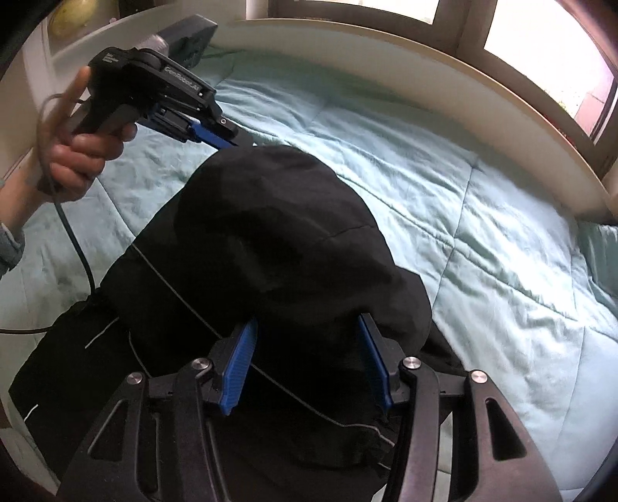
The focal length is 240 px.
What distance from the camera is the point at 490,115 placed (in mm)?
362

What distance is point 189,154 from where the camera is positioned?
38.7cm

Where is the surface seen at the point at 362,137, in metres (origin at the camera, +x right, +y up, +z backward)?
(0.102, 0.238, -0.421)

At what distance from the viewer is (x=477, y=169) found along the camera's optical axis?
39.1 centimetres

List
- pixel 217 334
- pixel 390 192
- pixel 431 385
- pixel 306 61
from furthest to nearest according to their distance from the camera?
pixel 306 61, pixel 390 192, pixel 217 334, pixel 431 385

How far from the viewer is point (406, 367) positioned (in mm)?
75

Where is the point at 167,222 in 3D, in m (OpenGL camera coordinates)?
(-0.201, 0.049, -0.285)

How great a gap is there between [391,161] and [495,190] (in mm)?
243

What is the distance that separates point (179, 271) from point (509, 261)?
523 mm

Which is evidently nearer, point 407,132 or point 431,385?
point 431,385

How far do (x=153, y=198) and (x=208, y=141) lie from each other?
233 millimetres

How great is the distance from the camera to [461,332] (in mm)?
287

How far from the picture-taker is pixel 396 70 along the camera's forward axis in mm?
424

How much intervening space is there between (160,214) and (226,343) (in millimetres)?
288

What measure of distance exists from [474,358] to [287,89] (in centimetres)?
68.2

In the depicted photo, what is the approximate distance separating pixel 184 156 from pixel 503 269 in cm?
63.0

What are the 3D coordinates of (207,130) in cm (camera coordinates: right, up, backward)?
(-10.0, 12.1, -18.7)

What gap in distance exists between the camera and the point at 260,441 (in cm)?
20.0

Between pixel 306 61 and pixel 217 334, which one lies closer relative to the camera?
pixel 217 334

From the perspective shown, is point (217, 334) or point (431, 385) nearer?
point (431, 385)

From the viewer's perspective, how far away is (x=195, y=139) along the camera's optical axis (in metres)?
0.199

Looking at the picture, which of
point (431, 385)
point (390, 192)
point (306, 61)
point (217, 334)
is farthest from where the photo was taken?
point (306, 61)

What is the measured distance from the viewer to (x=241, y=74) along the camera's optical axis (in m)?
0.518
